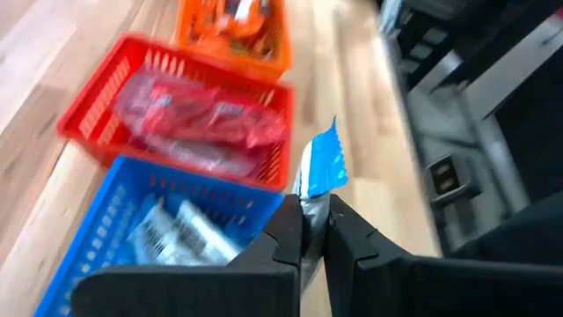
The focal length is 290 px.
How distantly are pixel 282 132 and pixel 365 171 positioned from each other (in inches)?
5.23

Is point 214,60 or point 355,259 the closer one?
point 355,259

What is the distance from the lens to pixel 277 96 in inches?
10.60

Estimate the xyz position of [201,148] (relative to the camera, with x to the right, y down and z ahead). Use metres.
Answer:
(-0.061, -0.009, 0.213)

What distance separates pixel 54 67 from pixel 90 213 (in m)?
0.19

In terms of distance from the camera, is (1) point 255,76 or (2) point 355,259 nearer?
(2) point 355,259

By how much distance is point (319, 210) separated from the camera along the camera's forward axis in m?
0.09

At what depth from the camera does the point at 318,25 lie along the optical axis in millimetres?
449

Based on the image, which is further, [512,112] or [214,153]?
[512,112]

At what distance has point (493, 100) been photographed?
2024mm

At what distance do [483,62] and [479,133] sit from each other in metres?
0.60

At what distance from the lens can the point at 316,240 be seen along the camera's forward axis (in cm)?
8.5

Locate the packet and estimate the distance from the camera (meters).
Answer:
[310, 198], 0.089 meters

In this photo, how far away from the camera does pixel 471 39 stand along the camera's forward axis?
2.058 feet

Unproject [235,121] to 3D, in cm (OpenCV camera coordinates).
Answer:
(-3.9, -3.2, 23.5)

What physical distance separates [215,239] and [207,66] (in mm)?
151

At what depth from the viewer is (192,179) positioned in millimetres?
193

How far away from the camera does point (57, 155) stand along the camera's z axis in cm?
22.4
